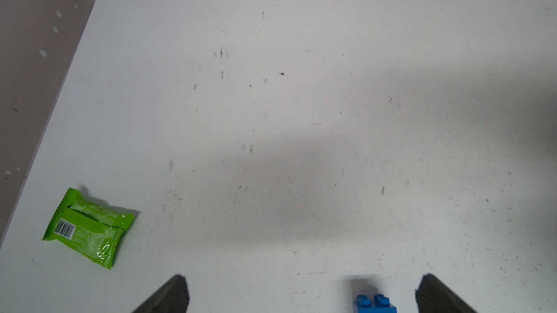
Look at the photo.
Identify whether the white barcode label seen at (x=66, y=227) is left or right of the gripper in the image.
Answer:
Left.
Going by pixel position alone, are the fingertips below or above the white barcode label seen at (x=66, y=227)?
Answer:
Below.
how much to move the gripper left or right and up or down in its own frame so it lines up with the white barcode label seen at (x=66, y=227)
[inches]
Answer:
9.8 inches left / 3.6 inches down.
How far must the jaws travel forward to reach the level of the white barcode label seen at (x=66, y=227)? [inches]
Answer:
5.0 inches.
